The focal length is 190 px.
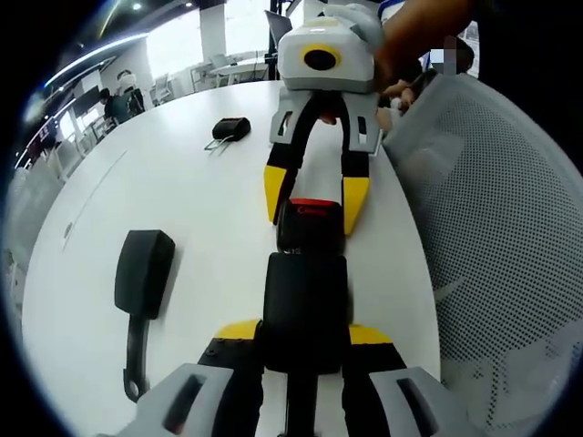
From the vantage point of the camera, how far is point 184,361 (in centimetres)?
9.6

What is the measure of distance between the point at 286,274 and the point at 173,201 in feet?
0.521

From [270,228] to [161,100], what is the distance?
4.739 metres

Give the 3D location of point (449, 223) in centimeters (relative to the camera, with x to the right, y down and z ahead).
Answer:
(15.5, -0.8, 15.5)

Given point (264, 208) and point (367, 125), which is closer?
point (367, 125)

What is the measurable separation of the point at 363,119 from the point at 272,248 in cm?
13.7

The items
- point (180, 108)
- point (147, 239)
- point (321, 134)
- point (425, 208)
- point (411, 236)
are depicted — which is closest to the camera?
point (147, 239)

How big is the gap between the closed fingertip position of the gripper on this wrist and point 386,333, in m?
0.063

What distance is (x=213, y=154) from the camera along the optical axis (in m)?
0.225

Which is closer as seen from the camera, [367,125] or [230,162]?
[367,125]

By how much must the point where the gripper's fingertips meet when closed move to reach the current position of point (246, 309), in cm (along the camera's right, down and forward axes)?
(-4.1, -0.3, 0.8)

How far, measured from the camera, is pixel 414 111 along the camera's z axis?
20.6 cm

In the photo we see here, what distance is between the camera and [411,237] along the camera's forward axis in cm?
16.5

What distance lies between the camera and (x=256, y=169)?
20.5cm

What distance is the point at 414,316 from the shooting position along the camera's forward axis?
123 mm

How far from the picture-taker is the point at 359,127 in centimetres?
14.4

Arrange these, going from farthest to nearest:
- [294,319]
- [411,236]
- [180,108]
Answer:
[180,108] → [411,236] → [294,319]

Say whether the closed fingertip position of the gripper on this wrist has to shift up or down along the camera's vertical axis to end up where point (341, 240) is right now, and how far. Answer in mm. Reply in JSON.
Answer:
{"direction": "up", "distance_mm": 51}

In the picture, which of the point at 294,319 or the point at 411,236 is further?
the point at 411,236

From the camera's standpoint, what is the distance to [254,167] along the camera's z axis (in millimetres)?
208

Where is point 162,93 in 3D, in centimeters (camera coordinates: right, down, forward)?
(-293.1, -295.9, 253.1)

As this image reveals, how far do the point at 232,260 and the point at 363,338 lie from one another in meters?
0.109

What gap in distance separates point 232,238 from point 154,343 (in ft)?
0.374

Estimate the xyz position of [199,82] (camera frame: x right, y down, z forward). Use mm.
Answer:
(-2158, -3236, 2834)

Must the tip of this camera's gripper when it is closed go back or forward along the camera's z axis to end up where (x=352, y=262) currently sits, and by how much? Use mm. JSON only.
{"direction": "forward", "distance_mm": 33}

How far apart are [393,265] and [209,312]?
0.151 meters

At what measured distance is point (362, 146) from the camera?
0.474ft
